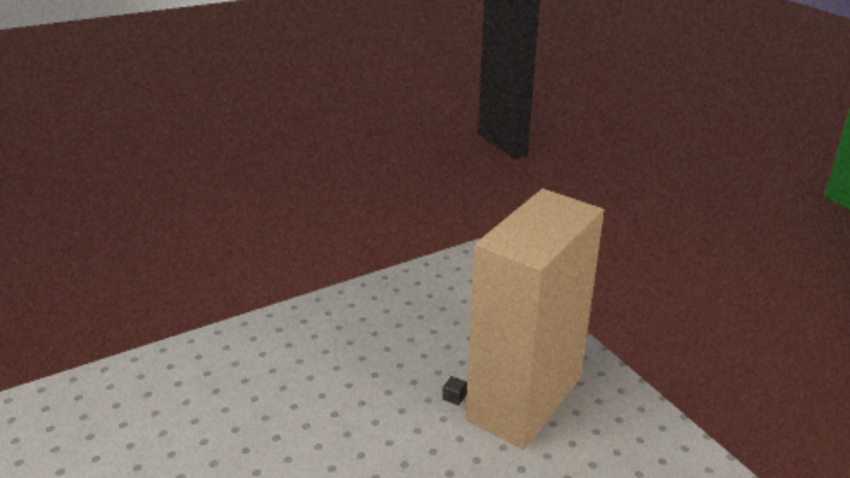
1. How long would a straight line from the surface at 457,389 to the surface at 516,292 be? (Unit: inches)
8.3
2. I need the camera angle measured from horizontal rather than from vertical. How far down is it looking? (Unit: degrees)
33
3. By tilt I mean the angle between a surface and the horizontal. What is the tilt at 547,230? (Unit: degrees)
0
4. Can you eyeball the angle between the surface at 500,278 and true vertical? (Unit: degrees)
0
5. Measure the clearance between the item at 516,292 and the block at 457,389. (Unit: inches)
0.8
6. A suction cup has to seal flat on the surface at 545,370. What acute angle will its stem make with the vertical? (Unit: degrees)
90
